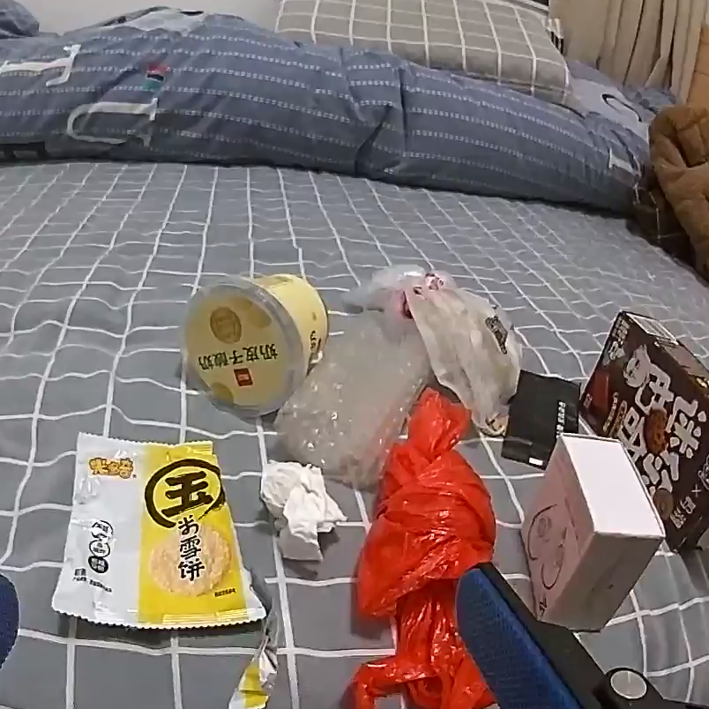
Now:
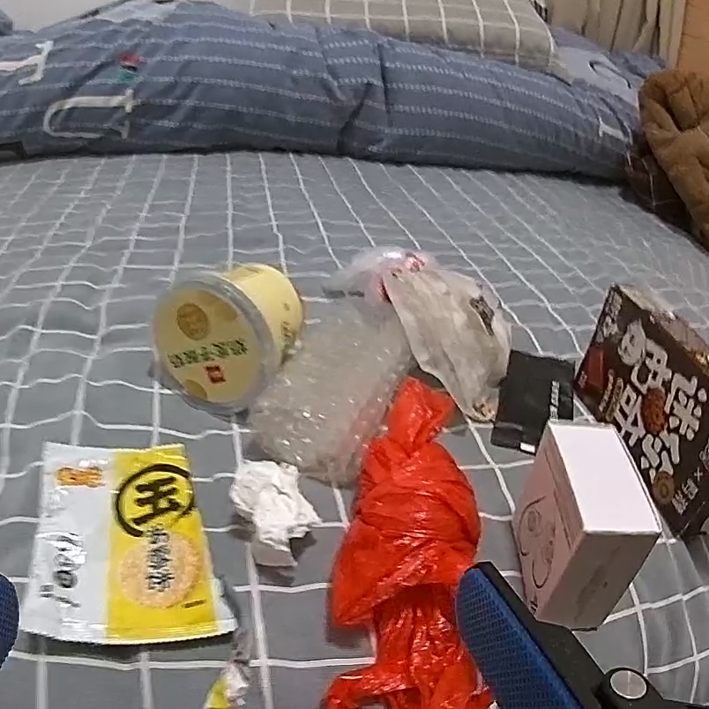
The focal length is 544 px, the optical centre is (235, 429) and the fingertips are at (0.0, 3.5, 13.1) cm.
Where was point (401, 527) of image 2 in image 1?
[426, 524]
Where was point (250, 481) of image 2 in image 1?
[281, 477]
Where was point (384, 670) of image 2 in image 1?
[406, 660]
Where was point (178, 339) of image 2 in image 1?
[209, 341]
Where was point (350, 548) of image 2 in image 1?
[376, 544]
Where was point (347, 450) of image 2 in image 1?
[371, 454]
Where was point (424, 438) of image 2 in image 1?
[445, 445]
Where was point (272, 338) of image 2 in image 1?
[301, 345]
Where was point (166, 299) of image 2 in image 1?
[200, 302]
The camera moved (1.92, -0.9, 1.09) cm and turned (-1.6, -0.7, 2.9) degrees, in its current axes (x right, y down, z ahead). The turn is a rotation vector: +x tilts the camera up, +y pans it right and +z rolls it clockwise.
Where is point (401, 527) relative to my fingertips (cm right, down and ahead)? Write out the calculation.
In image 1: (426, 524)
Lens distortion: too large to triangulate
Depth: about 21.0 cm
Right of the camera: about 6.7 cm
Down from the camera: about 4.0 cm
Offset = (right, down, depth) - fingertips = (6.7, 4.0, 21.0) - (0.0, 3.5, 13.1) = (6.7, 0.5, 7.9) cm
Between the fingers? no
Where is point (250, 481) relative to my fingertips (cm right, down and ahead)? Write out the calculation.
In image 1: (281, 477)
Lens distortion: small
Without the rotation = (281, 477) rotated by (1.6, 0.7, -2.9) degrees = (290, 459)
Shift in x = 290 - 250 = 40 px
Pixels from centre = 290 - 235 = 55 px
Depth = (focal length * move right - pixels from centre * move ahead) / shift = (544 * 1.92 - 55 * 1.09) / 40 = (1044.48 - 59.95) / 40 = 984.53 / 40 = 24.6 cm
Right of the camera = (x - centre x) * depth / focal length = (250 - 235) * 24.6 / 544 = 0.7 cm
Down from the camera = (y - centre y) * depth / focal length = (481 - 429) * 24.6 / 544 = 2.4 cm
Offset = (right, down, depth) - fingertips = (0.7, 2.4, 24.6) - (0.0, 3.5, 13.1) = (0.7, -1.1, 11.5) cm
Between the fingers? no
